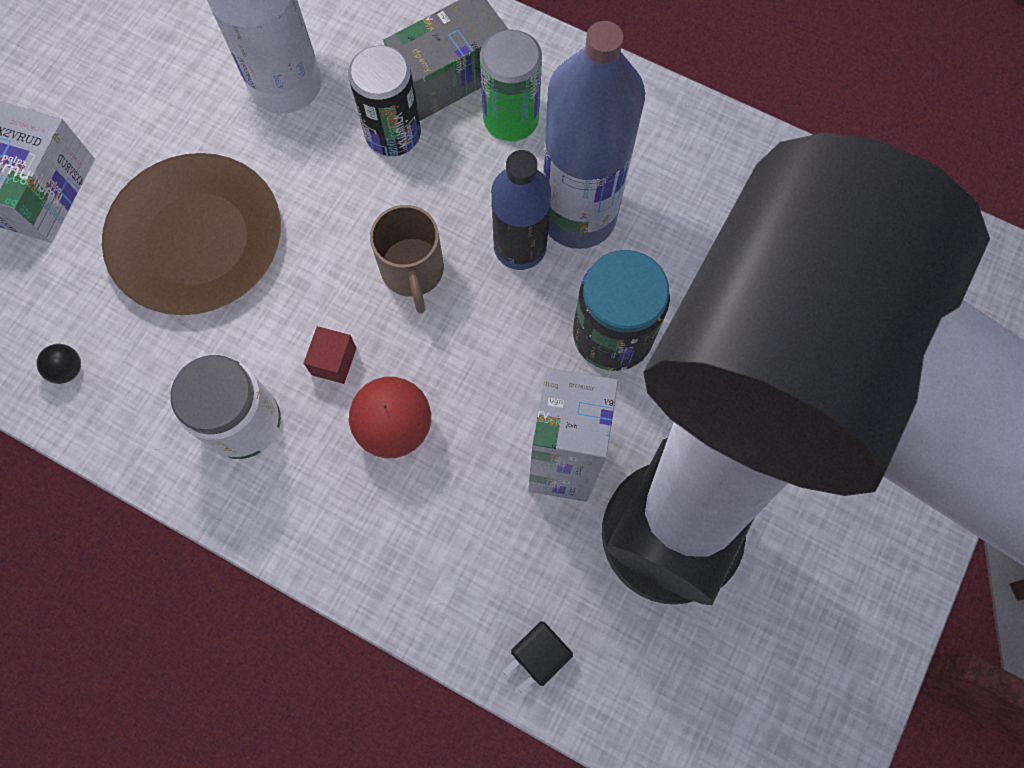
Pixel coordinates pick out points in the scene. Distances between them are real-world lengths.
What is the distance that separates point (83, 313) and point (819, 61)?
5.650ft

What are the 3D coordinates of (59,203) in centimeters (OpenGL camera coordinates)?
(-50.7, 20.2, -103.6)

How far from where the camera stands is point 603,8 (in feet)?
7.030

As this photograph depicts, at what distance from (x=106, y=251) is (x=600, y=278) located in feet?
1.804

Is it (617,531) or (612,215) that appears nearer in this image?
(617,531)

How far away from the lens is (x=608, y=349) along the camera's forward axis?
93.4 cm

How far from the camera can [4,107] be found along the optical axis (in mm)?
1001

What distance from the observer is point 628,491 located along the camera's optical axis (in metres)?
0.927

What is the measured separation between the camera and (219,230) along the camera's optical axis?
1.046 m

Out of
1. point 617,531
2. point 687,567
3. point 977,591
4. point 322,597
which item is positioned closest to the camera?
point 687,567

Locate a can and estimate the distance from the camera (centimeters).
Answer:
(385,100), 96.8 centimeters

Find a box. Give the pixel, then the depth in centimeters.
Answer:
(447, 52), 103.1 centimeters

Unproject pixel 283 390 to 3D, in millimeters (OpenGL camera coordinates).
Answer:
(-246, -7, -995)

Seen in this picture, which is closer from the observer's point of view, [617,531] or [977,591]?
[617,531]

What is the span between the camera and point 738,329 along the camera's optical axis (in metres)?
0.358

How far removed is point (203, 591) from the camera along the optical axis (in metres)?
1.757

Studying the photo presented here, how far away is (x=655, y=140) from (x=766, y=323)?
0.778 meters

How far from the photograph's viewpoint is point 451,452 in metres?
0.975

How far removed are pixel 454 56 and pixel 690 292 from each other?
72.0cm
